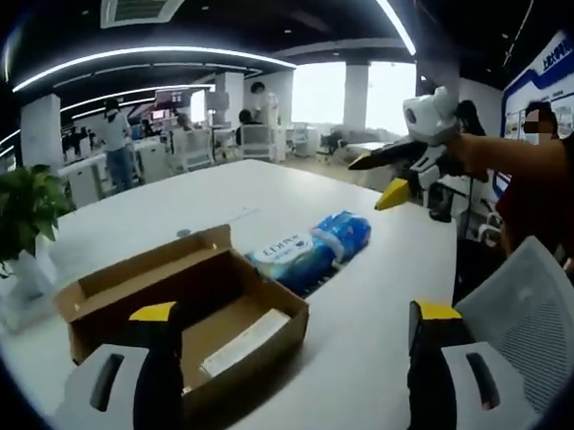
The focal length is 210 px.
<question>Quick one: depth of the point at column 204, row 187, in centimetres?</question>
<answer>80.2 centimetres</answer>
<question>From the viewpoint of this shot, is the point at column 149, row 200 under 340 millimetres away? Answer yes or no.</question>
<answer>no</answer>
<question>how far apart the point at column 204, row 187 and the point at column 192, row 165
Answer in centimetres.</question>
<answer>216.4 centimetres</answer>
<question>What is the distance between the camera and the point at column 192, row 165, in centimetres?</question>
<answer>264.5 centimetres</answer>
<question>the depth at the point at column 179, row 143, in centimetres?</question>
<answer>250.2 centimetres</answer>
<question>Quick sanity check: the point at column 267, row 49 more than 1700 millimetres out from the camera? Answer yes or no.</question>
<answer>yes</answer>
